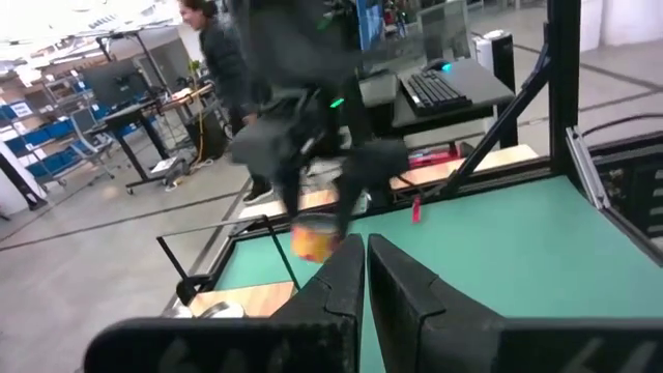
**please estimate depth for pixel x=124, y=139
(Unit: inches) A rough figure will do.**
181

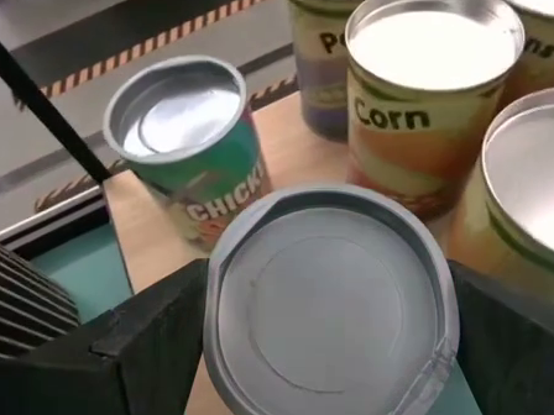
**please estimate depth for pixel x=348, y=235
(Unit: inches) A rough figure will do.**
4

